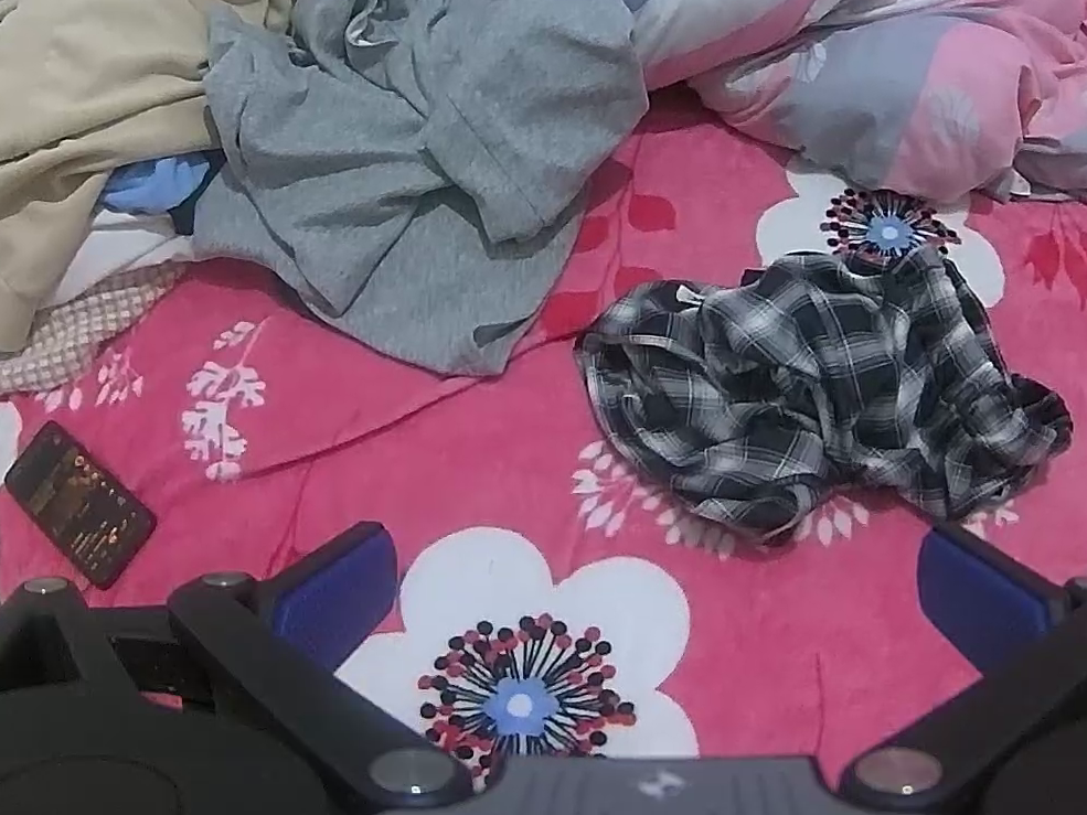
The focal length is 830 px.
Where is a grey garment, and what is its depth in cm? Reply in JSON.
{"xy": [419, 137], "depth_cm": 68.3}
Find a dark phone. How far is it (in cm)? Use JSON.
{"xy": [80, 503], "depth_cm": 53.7}
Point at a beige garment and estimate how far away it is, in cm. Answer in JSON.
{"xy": [132, 60], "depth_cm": 59.9}
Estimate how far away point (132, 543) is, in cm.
52.6
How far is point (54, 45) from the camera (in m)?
0.58
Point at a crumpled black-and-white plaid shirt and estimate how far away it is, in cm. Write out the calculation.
Position in the image: (828, 390)
Opposite edges: (596, 420), (1011, 372)
Span in the image = √((1011 - 596)² + (420 - 372)²) = 418 px
Actual span ≈ 32.1 cm
Depth = focal length × actual span / span in the image = 830 × 32.1 / 418 = 63.7 cm
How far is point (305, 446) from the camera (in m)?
0.60
